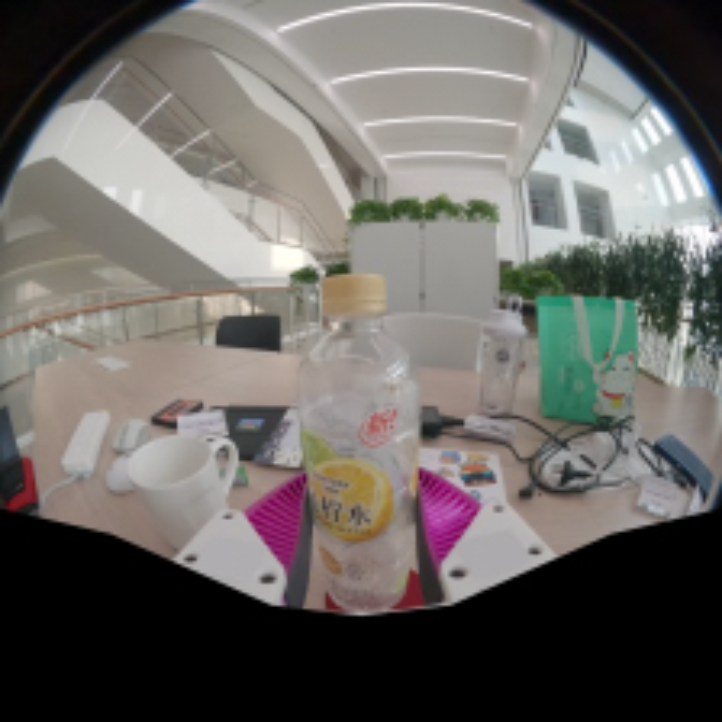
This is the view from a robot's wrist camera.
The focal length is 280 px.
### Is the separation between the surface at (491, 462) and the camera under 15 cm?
No.

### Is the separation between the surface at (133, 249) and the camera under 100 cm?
No.

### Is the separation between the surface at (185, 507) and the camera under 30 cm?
Yes.

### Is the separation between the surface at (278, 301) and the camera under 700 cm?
Yes.

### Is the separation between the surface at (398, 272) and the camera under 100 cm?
No.

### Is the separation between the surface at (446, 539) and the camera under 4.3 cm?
No.

